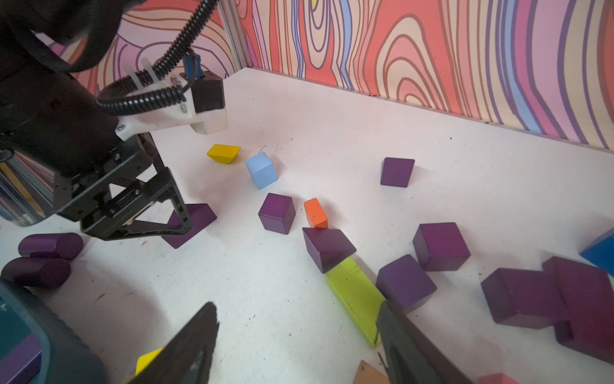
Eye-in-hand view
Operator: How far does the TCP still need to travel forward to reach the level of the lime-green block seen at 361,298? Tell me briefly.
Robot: Still 6.0 cm.
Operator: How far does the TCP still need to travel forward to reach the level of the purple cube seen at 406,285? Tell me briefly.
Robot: Still 5.5 cm.
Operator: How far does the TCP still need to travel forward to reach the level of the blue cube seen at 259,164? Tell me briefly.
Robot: Still 20.6 cm.
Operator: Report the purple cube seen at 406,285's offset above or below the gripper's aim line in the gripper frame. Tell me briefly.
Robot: Go 4.5 cm down.
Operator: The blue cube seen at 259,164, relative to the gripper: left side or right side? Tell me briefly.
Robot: Left, that's it.
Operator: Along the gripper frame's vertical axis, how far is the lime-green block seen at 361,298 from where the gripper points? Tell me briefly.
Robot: You'd move 6.4 cm down.
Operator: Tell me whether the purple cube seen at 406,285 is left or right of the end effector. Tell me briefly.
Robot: Should be right.
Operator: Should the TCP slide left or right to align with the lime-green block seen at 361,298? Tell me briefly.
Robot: Right.
